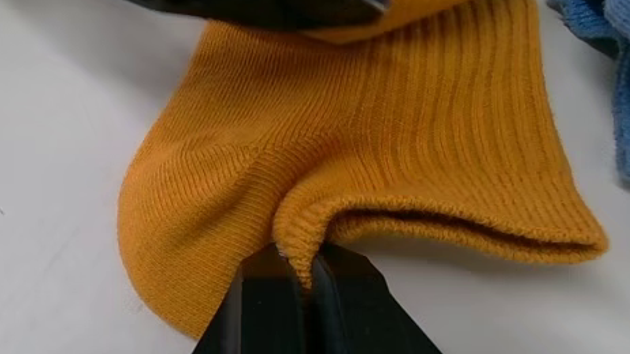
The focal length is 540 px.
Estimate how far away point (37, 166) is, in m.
0.120
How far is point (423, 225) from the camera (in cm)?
9.5
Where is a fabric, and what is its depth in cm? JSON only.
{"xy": [297, 140], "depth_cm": 10.5}
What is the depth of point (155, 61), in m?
0.134
